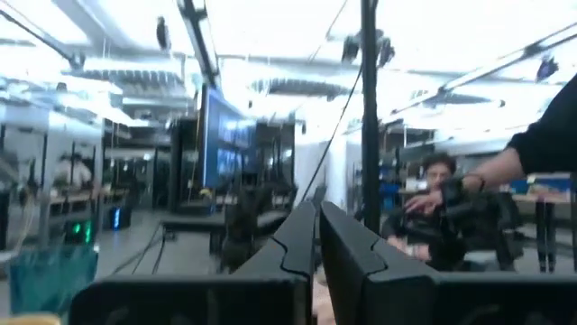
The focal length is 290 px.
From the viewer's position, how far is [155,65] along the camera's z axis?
14.812 ft

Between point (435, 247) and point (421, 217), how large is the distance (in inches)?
4.03

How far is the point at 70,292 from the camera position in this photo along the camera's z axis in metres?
0.356

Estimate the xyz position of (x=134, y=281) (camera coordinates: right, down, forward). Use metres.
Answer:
(-0.019, 0.014, 0.035)

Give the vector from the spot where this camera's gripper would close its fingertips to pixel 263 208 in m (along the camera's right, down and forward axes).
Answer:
(-0.069, 0.076, 0.521)

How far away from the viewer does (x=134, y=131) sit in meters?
5.227

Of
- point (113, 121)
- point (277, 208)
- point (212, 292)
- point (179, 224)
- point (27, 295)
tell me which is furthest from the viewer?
point (113, 121)

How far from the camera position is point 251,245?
28.88 inches

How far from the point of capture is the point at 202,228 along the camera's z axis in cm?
115.7

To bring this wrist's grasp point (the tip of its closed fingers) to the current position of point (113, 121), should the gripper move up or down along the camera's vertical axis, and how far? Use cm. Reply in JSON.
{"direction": "up", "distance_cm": 79.9}

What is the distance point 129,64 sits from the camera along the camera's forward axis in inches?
174.94

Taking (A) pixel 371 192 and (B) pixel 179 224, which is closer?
(A) pixel 371 192

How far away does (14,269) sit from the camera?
330mm

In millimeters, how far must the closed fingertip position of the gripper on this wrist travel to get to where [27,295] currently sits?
403

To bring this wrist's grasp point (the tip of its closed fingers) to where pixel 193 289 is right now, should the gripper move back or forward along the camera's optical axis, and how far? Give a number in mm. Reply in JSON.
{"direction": "back", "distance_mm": 74}

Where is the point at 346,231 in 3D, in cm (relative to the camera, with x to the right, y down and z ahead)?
(1.5, 1.8, 7.9)

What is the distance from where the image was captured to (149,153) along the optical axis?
17.211ft

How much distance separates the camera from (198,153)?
1.161 metres

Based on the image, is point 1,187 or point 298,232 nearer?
point 298,232

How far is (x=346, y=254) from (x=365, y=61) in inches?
33.28

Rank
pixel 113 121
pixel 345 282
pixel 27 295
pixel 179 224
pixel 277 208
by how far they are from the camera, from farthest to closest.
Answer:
1. pixel 113 121
2. pixel 179 224
3. pixel 277 208
4. pixel 27 295
5. pixel 345 282

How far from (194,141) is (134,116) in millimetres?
4672

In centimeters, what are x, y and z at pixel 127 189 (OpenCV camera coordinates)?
(-290.2, 42.7, 515.2)

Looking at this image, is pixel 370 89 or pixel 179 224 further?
pixel 179 224

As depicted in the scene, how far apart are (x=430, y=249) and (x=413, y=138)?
184.56 inches

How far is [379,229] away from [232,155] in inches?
33.52

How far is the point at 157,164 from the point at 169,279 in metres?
5.751
